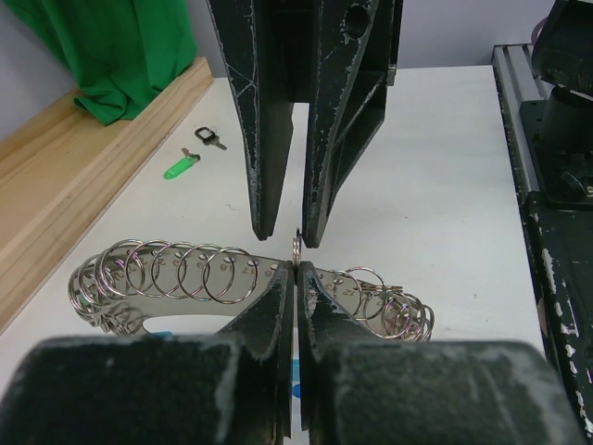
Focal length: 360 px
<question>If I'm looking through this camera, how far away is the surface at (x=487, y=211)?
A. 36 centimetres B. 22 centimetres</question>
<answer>A</answer>
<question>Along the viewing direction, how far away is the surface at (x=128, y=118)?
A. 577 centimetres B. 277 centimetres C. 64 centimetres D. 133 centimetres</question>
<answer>C</answer>
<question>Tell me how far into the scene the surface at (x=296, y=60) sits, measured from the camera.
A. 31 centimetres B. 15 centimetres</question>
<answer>B</answer>
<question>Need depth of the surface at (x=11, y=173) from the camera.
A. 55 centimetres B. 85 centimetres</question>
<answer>A</answer>
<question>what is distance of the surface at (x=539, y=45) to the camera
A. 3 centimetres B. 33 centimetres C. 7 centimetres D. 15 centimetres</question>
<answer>B</answer>
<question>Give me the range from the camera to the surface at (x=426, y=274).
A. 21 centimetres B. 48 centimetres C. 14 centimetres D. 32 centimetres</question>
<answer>D</answer>
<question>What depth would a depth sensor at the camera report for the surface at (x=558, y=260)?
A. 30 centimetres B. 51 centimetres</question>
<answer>A</answer>
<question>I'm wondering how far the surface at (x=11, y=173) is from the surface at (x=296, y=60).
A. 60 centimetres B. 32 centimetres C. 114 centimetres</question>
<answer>A</answer>
